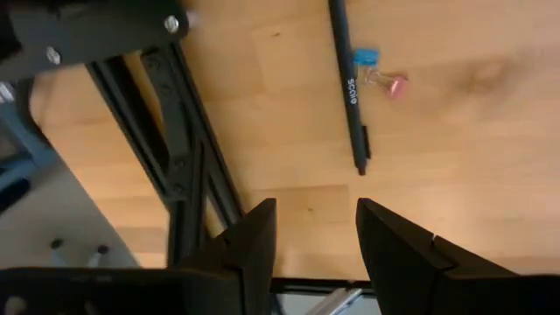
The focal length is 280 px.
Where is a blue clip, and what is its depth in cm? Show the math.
Position in the image: (366, 56)
Edges: (353, 56), (378, 58)
Span in pixels = √((378 − 353)² + (58 − 56)²) = 25 px
Actual span ≈ 1.5 cm
Distance from the camera = focal length × actual span ÷ span in pixels = 280 × 1.5 ÷ 25 = 16.8 cm
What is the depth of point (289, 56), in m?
0.180
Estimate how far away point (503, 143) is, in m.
0.184
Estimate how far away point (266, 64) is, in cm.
18.6
